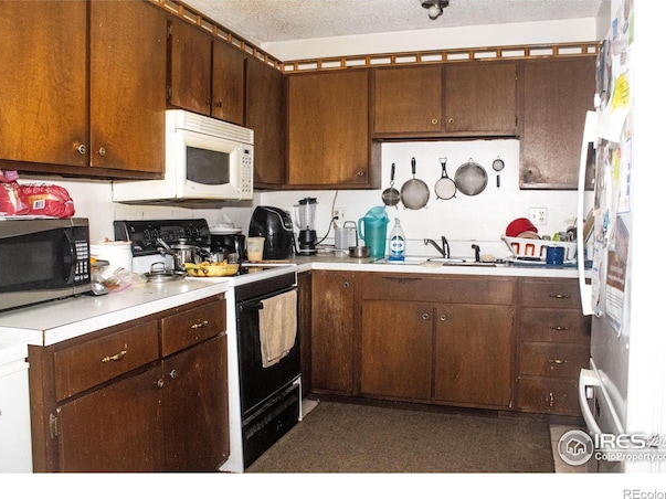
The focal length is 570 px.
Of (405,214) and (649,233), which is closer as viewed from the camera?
(649,233)

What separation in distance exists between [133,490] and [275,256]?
2736mm

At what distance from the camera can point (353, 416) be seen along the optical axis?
3.19 meters

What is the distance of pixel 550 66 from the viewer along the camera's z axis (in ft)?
10.9

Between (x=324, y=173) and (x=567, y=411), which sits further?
(x=324, y=173)

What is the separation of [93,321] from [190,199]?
3.59 feet

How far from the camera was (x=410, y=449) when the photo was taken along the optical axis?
2737mm

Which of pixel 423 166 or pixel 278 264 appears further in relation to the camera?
pixel 423 166

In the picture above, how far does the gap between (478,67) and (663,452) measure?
271 centimetres

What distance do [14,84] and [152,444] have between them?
4.11ft

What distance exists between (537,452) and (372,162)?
1.91 meters

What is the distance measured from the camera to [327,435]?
2.93m

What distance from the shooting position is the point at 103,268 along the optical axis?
7.29ft

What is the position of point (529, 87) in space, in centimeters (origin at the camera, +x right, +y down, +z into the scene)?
(116, -96, 334)

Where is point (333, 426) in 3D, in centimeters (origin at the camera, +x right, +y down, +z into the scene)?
(0, 95, 305)

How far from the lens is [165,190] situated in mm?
2514

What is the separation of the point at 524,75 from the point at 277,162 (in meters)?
1.58

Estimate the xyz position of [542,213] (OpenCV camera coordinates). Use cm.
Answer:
(133, -23, 357)

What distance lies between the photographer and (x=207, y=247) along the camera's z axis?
3.11 meters

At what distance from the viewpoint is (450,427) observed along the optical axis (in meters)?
3.03

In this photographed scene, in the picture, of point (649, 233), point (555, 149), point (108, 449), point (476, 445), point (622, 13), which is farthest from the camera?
point (555, 149)

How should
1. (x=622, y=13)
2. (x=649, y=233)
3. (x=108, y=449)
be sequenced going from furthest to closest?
(x=108, y=449), (x=622, y=13), (x=649, y=233)

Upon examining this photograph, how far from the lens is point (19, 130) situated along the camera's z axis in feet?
5.82
